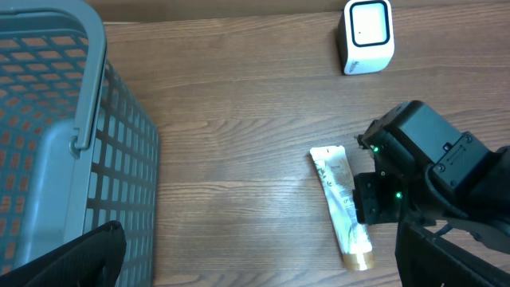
gripper pushed 300 mm where it points... still short of the grey basket seen at column 80, row 139? Yes or no? Answer: no
left shift needed to align gripper with the grey basket seen at column 80, row 139? Yes or no? Answer: yes
